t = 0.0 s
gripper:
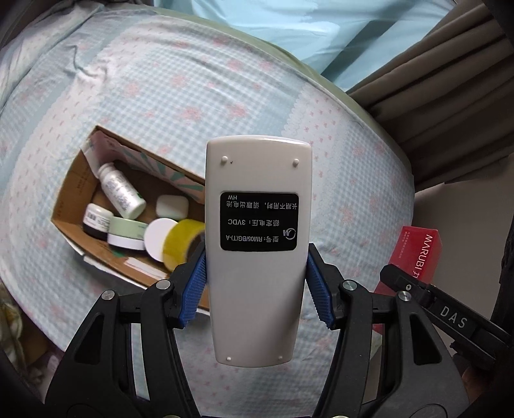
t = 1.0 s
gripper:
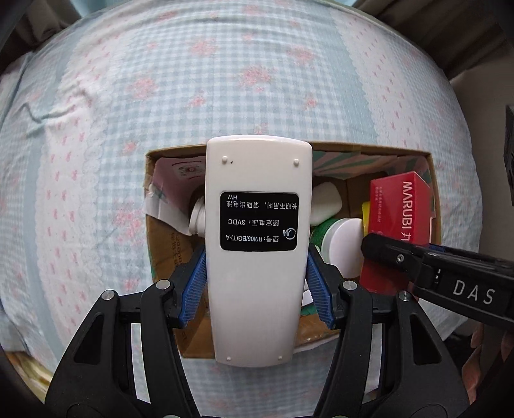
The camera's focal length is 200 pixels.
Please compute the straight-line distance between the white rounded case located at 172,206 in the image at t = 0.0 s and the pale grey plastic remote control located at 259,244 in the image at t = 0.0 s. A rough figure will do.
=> 11 in.
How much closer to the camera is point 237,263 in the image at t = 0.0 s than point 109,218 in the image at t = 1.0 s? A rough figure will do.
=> 4 in.
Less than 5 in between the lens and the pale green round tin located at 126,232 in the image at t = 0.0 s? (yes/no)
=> No.
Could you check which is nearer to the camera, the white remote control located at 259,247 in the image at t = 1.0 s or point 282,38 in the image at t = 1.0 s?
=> The white remote control located at 259,247 in the image at t = 1.0 s.
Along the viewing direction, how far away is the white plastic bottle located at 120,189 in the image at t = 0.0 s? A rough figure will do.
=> 11 in.
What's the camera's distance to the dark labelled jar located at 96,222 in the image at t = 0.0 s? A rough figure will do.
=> 10 in.
